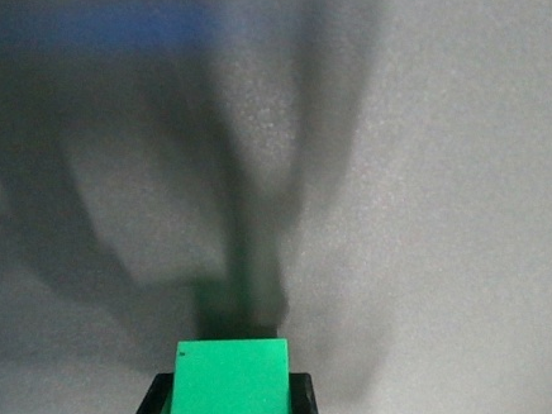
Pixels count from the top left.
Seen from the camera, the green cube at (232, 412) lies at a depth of 13 cm.
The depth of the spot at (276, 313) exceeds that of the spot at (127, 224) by 3 cm.
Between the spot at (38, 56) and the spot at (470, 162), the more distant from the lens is the spot at (470, 162).
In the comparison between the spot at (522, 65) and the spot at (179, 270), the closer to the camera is the spot at (522, 65).
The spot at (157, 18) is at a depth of 10 cm.
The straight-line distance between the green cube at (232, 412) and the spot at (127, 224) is 6 cm.
